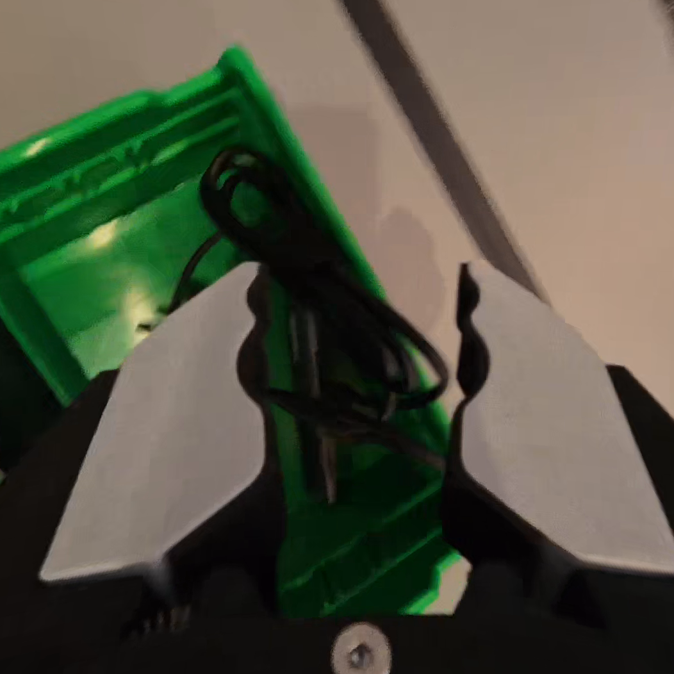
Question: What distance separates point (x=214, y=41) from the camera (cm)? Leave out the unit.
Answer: 25.7

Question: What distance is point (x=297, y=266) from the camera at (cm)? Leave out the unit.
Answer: 18.8

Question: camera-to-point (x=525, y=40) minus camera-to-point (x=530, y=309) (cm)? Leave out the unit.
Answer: 17.6

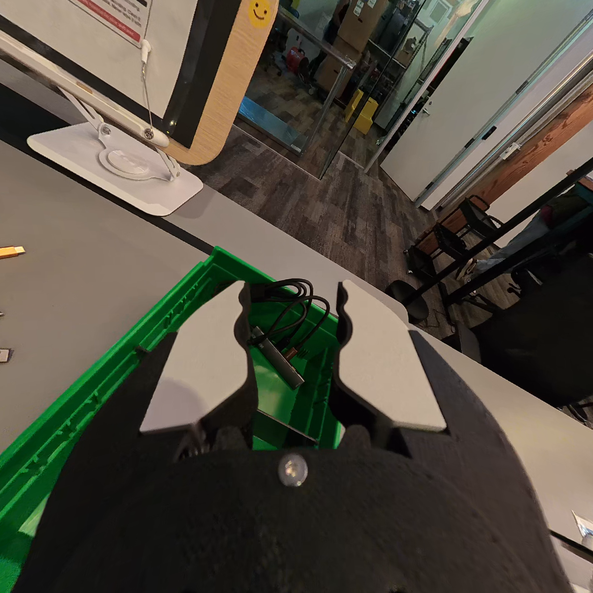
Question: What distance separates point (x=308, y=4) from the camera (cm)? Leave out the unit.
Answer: 440.4

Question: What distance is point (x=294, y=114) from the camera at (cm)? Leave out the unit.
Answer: 360.7

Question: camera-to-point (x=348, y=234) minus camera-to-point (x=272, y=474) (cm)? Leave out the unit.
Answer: 220.7

